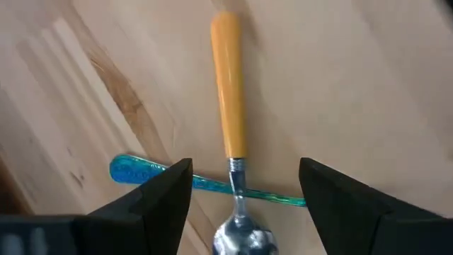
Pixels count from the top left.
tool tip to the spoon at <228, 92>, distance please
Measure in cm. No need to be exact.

6 cm

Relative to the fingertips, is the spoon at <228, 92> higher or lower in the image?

higher

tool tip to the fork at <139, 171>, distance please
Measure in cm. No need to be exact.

9 cm

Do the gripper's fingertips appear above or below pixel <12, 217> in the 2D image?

above

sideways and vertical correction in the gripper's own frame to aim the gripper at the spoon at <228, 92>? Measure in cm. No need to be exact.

1 cm left, then 3 cm up

